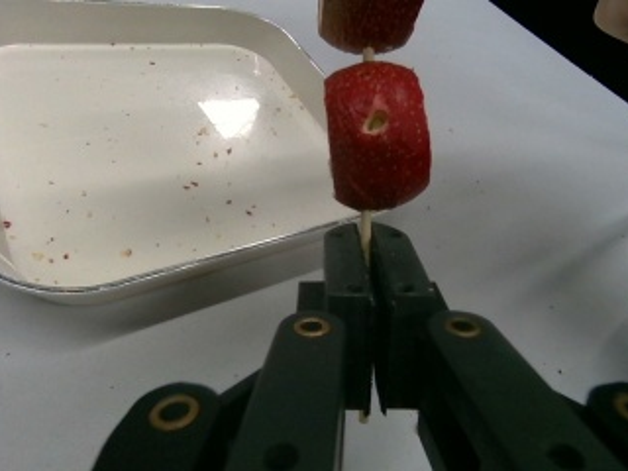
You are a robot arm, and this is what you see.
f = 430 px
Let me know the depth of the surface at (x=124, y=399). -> 111 mm
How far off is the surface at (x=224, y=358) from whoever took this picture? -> 126 mm
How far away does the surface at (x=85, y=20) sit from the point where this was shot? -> 193 mm
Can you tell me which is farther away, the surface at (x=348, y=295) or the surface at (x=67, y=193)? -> The surface at (x=67, y=193)
